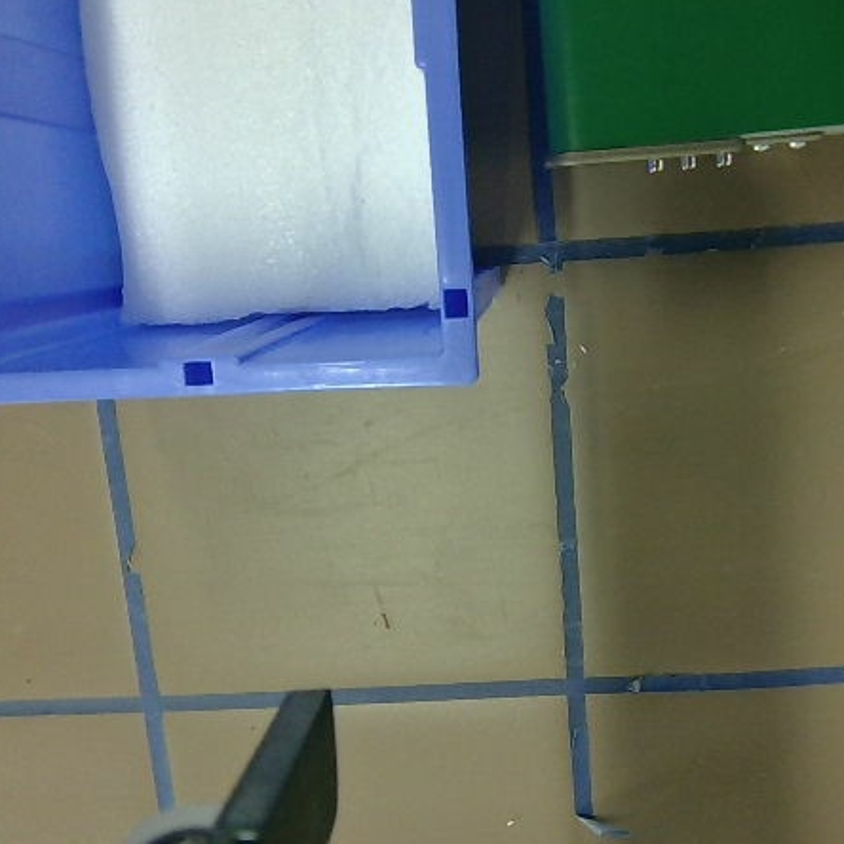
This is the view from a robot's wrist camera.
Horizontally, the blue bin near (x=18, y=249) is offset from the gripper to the left.
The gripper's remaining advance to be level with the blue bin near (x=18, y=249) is 20.6 cm.
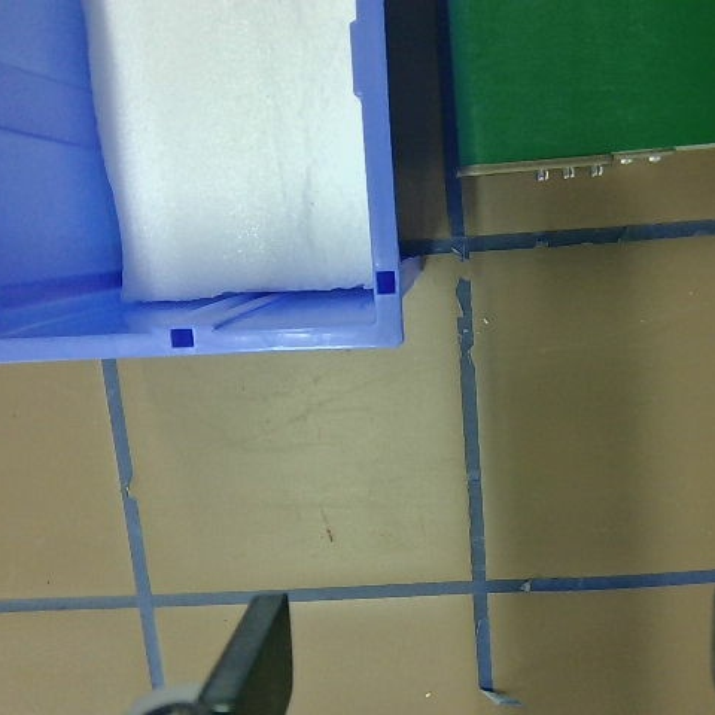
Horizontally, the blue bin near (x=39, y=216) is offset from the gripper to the left.
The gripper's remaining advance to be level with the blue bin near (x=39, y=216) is 20.5 cm.
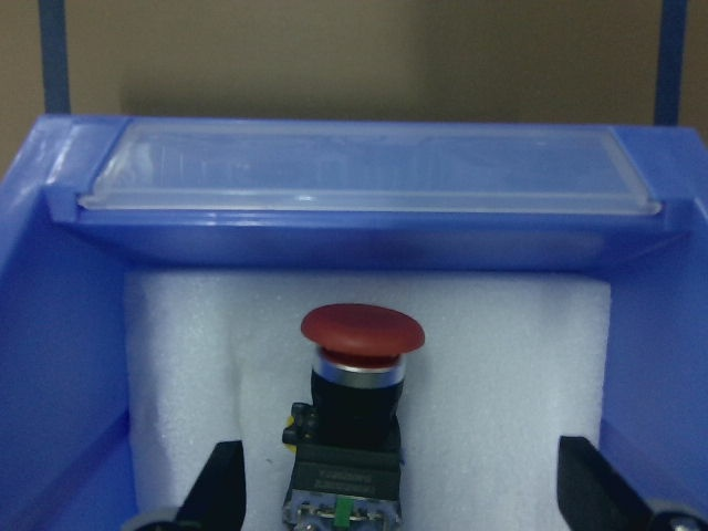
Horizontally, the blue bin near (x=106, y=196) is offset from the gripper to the left.
